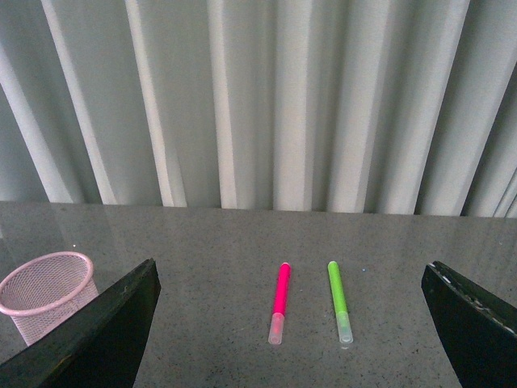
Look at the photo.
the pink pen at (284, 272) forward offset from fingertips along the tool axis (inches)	10.9
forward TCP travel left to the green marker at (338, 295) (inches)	9.2
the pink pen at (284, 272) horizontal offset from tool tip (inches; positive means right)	1.1
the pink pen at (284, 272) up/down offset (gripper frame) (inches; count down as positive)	10.3
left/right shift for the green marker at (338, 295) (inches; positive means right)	3.9
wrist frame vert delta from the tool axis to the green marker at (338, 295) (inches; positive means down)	10.3
